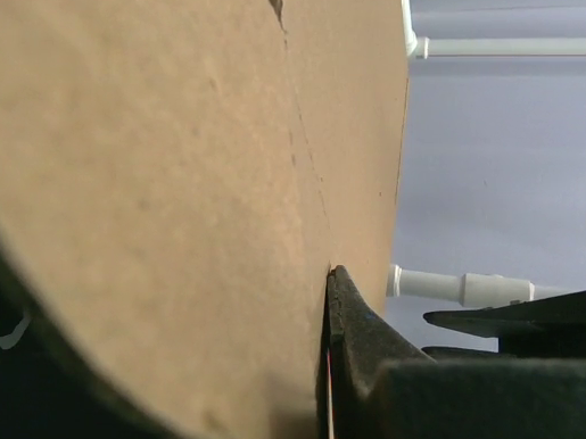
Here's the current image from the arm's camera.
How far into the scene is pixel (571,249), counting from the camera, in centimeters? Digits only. 72.6
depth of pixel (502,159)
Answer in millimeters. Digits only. 768
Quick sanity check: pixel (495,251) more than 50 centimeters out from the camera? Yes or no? Yes.
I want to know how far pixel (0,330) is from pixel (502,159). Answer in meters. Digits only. 0.777
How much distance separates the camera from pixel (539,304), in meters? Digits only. 0.306
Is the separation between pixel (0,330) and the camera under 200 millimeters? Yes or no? Yes.
